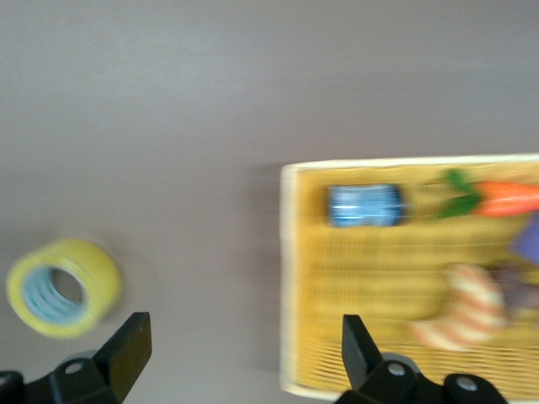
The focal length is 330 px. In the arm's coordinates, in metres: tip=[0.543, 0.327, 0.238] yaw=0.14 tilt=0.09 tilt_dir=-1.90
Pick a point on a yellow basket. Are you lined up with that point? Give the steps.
Yellow basket: pixel (381, 273)
Going straight down, the gripper lands at: (269, 212)
Error right in the image ≈ 0.141 m
Error up in the image ≈ -0.080 m
Image right, in the arm's axes = (cos(yaw), sin(yaw)) = (cos(0.14), sin(0.14)) = (0.990, 0.140)
Image up, in the arm's axes = (-sin(yaw), cos(yaw)) = (-0.140, 0.990)
Move = error right × image right + error up × image up = 0.141 × (0.990, 0.140) + (-0.080) × (-0.140, 0.990) = (0.151, -0.059) m
Target = tip + move = (0.543, 0.327) + (0.151, -0.059) = (0.694, 0.268) m
Distance to move = √(0.151² + (-0.059)²) = 0.162 m
Lined up (within 0.02 m)? 0.162 ≥ 0.02, so no
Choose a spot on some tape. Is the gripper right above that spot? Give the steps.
Tape: pixel (55, 316)
Going straight down, the gripper lands at: (269, 212)
Error right in the image ≈ -0.277 m
Error up in the image ≈ -0.132 m
Image right, in the arm's axes = (cos(yaw), sin(yaw)) = (cos(0.14), sin(0.14)) = (0.990, 0.140)
Image up, in the arm's axes = (-sin(yaw), cos(yaw)) = (-0.140, 0.990)
Move = error right × image right + error up × image up = -0.277 × (0.990, 0.140) + (-0.132) × (-0.140, 0.990) = (-0.256, -0.169) m
Target = tip + move = (0.543, 0.327) + (-0.256, -0.169) = (0.287, 0.158) m
Distance to move = √((-0.256)² + (-0.169)²) = 0.307 m
Lined up (within 0.02 m)? 0.307 ≥ 0.02, so no
